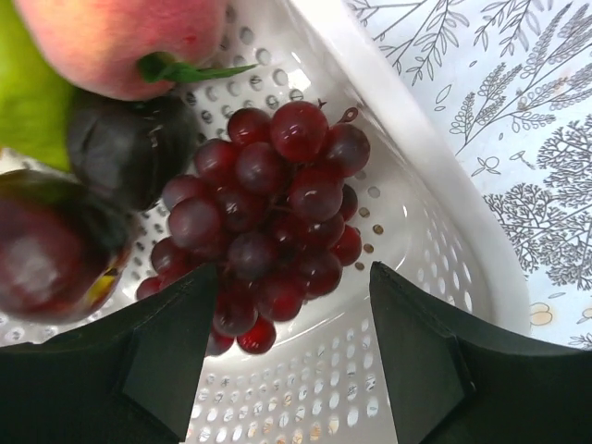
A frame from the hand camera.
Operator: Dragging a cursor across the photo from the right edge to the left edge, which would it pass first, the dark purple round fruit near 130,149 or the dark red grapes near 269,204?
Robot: the dark red grapes
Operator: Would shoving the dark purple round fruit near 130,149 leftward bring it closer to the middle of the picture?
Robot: no
